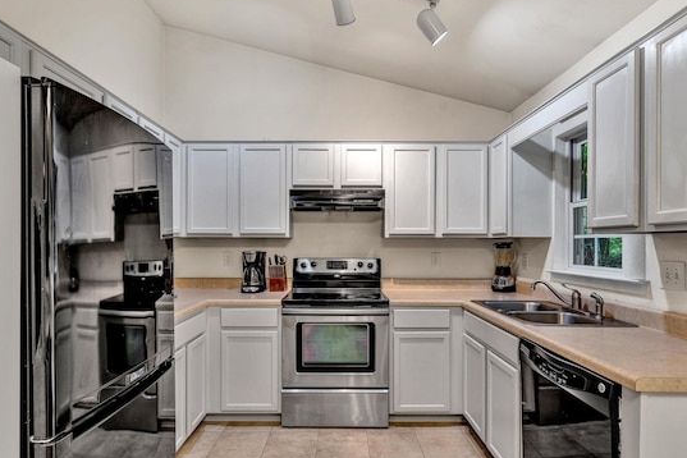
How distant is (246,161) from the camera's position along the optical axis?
3190 mm

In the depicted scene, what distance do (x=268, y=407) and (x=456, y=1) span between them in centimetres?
282

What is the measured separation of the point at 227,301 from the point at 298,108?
1764 millimetres

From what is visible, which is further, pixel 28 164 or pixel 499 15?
pixel 499 15

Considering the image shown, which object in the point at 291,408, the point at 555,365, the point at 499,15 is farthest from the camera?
the point at 291,408

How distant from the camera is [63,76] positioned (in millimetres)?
2029

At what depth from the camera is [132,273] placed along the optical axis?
141cm

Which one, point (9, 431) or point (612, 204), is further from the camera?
point (612, 204)

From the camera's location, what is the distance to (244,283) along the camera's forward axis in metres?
3.17

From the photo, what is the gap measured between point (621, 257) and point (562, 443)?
3.89ft

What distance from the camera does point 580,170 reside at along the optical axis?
2.71 m

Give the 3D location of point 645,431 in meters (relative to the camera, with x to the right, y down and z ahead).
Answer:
(0.91, 0.61, 1.16)

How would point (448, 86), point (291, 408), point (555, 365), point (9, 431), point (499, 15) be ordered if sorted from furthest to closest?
point (448, 86), point (291, 408), point (499, 15), point (555, 365), point (9, 431)

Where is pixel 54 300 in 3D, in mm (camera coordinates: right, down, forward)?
(-796, 197, 1054)

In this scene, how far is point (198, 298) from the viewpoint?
280cm

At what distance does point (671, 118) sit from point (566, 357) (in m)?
0.95

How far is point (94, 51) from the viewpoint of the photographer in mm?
2359

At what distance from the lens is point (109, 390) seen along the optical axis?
1.26 meters

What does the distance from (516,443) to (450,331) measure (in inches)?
37.2

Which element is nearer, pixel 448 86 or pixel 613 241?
pixel 613 241

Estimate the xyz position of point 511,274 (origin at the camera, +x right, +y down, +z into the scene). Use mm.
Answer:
(1426, 391, 3317)

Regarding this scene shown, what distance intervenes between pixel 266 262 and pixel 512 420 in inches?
86.8

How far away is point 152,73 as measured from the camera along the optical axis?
10.6ft
